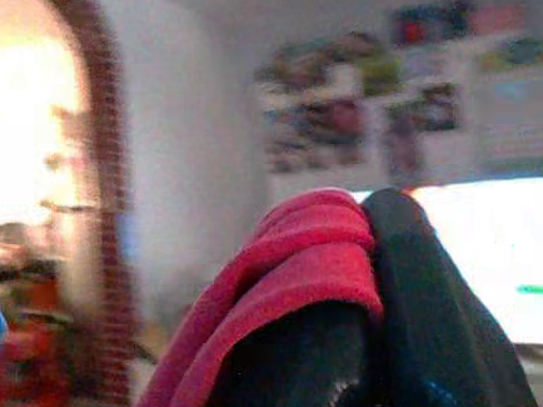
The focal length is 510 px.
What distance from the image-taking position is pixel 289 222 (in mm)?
79

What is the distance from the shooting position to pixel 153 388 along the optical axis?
0.07 meters

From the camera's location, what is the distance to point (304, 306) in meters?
0.06

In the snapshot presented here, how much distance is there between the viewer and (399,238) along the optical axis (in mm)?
72

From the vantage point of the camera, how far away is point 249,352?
0.199 feet

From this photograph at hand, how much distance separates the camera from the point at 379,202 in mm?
87

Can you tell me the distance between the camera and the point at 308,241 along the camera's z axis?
7.2 centimetres

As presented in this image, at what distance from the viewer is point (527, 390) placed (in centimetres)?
5.9
